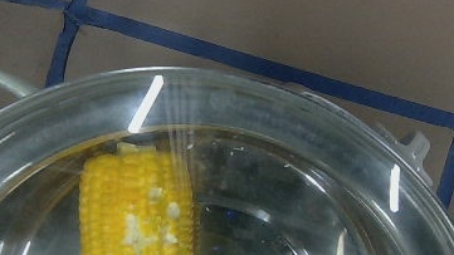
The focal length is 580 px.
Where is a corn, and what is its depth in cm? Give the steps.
Position in the image: (136, 200)
Opposite edges: (80, 252), (192, 249)
Size in the image = sqrt((192 - 80)^2 + (252 - 249)^2) = 112 px
Real size ≈ 4.4 cm
Distance = focal length * real size / size in the image = 580 * 4.4 / 112 = 22.8 cm
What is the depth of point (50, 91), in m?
0.20
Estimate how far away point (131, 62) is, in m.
0.34
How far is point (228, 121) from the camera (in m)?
0.22
